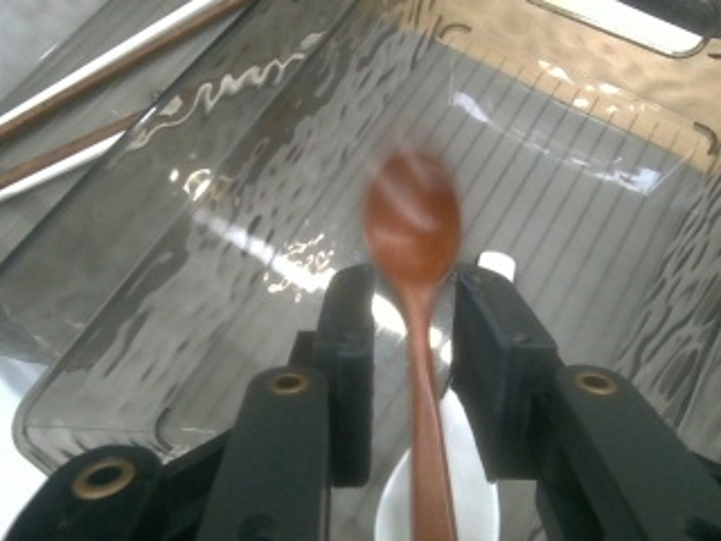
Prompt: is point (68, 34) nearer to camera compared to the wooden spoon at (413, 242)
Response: No.

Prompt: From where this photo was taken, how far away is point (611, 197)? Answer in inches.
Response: 8.8 inches.

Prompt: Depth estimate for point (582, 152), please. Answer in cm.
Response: 23.1 centimeters.

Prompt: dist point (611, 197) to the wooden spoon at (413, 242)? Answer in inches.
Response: 3.8 inches.

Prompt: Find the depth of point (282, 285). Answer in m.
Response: 0.222 meters.

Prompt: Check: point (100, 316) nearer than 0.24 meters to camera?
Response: Yes.

